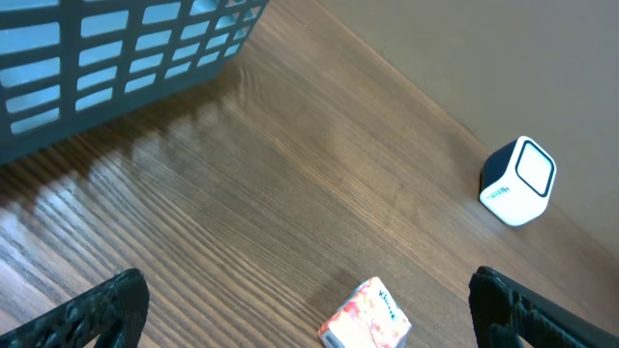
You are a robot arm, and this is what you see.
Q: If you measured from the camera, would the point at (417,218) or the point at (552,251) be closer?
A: point at (417,218)
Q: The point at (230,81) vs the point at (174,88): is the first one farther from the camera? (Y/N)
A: Y
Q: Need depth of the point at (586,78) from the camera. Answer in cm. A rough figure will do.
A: 51
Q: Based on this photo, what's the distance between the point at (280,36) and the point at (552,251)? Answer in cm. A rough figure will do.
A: 59
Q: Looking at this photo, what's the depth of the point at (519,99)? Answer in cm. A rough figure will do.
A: 56
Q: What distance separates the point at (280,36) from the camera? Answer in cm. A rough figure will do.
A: 47
